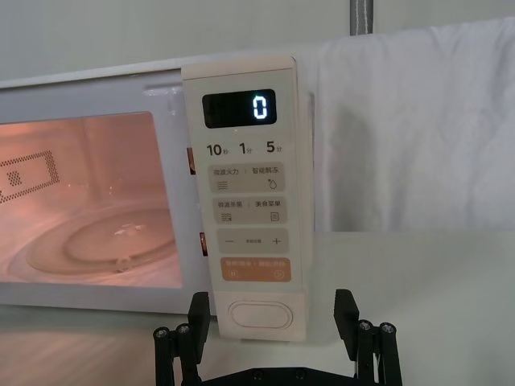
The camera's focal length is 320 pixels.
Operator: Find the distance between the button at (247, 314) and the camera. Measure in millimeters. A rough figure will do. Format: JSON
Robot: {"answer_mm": 279}
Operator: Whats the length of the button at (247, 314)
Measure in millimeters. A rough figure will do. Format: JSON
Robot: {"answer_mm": 56}
